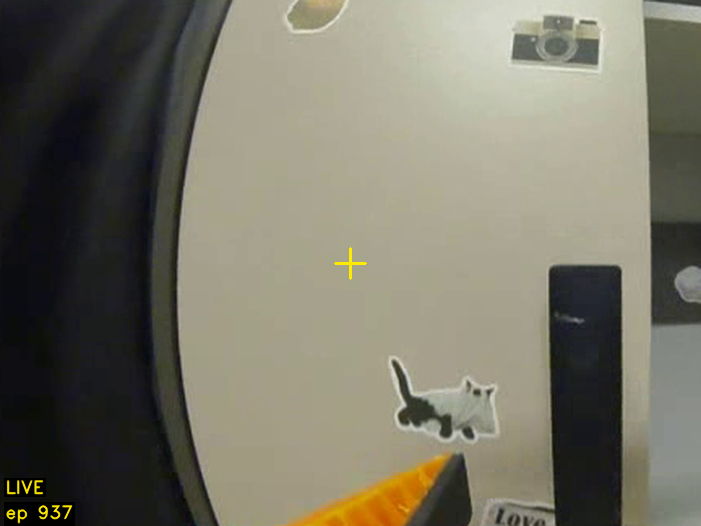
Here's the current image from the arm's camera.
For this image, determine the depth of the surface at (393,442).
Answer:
239 mm
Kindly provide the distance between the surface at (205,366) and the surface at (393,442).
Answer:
109 mm
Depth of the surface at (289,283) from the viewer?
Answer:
255 mm
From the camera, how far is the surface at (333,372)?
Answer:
248 mm
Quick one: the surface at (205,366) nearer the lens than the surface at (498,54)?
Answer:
no
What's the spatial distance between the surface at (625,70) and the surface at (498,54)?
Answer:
63 mm
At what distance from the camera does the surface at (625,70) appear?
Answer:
206 mm
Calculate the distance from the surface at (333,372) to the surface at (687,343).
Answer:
407 mm
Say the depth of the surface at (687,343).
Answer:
449 mm
